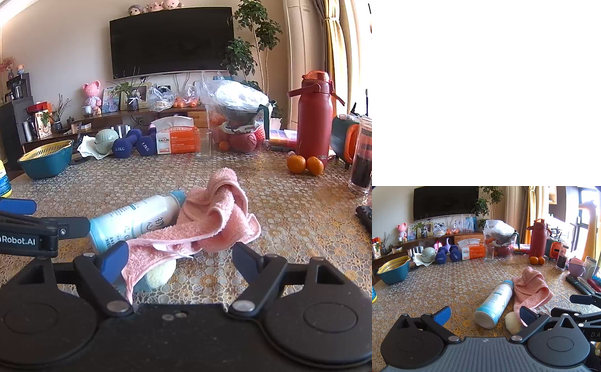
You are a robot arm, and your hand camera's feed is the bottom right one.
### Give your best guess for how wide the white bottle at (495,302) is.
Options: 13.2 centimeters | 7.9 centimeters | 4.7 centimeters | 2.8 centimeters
4.7 centimeters

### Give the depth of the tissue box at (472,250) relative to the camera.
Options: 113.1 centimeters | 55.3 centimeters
55.3 centimeters

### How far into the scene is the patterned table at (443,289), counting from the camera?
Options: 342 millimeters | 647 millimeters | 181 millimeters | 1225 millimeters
342 millimeters

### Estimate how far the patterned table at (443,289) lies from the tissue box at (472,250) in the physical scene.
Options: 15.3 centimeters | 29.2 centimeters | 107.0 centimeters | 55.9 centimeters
29.2 centimeters

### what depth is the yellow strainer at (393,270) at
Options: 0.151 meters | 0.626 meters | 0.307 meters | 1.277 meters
0.307 meters

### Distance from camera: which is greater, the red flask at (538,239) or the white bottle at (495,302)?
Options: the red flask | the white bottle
the red flask

